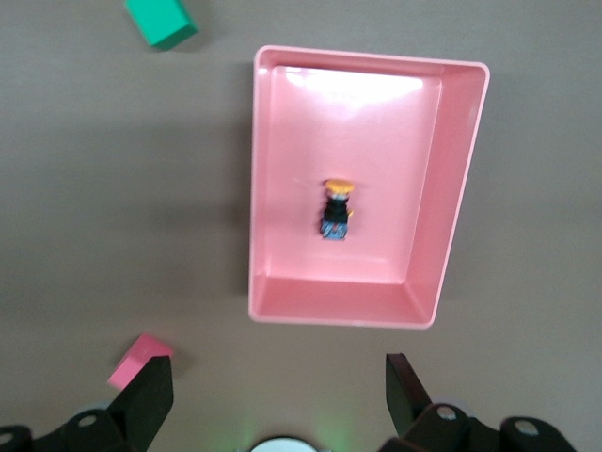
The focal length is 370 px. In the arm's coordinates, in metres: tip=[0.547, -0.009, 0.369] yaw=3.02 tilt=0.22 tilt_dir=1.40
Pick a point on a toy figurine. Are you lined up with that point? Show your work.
Toy figurine: pixel (336, 210)
Spot straight below the gripper: (295, 183)
Error right in the picture ≈ 0.054 m
Error up in the picture ≈ -0.031 m
Picture right, in the arm's axes = (cos(yaw), sin(yaw)) = (cos(3.02), sin(3.02)) = (-0.993, 0.121)
Picture up, in the arm's axes = (-sin(yaw), cos(yaw)) = (-0.121, -0.993)
Move = error right × picture right + error up × picture up = 0.054 × (-0.993, 0.121) + (-0.031) × (-0.121, -0.993) = (-0.050, 0.037) m
Target = tip + move = (0.547, -0.009) + (-0.050, 0.037) = (0.497, 0.028) m
Distance to move = √((-0.050)² + 0.037²) = 0.062 m
Lined up (within 0.02 m)? 0.062 ≥ 0.02, so no
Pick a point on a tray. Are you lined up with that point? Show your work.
Tray: pixel (455, 198)
Spot straight below the gripper: (295, 183)
Error right in the picture ≈ 0.191 m
Error up in the picture ≈ 0.000 m
Picture right, in the arm's axes = (cos(yaw), sin(yaw)) = (cos(3.02), sin(3.02)) = (-0.993, 0.121)
Picture up, in the arm's axes = (-sin(yaw), cos(yaw)) = (-0.121, -0.993)
Move = error right × picture right + error up × picture up = 0.191 × (-0.993, 0.121) + 0.000 × (-0.121, -0.993) = (-0.190, 0.023) m
Target = tip + move = (0.547, -0.009) + (-0.190, 0.023) = (0.357, 0.014) m
Distance to move = √((-0.190)² + 0.023²) = 0.191 m
Lined up (within 0.02 m)? 0.191 ≥ 0.02, so no
